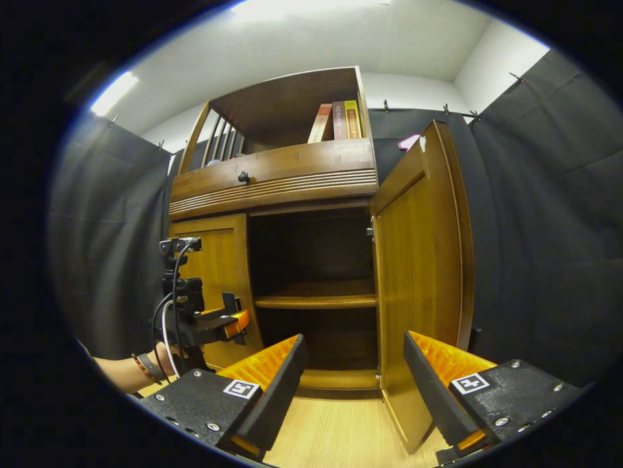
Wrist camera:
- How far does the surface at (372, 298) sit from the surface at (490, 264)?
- 30.9 inches.
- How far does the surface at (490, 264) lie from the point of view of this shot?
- 28.1 inches.
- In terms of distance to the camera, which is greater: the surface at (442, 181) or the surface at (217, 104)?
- The surface at (217, 104).
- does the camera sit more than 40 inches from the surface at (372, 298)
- No.
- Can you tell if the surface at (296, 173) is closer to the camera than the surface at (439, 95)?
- Yes.
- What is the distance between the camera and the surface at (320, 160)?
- 16.9 inches.
